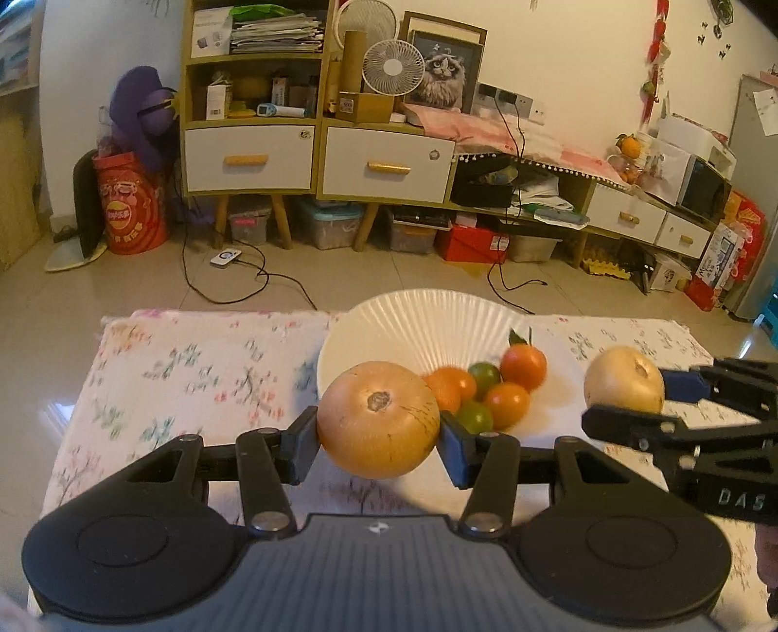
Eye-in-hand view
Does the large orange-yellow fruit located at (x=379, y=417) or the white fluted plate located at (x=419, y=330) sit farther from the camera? The white fluted plate
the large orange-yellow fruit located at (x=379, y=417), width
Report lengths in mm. 46 mm
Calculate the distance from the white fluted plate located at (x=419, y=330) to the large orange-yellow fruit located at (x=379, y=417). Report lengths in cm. 18.4 cm
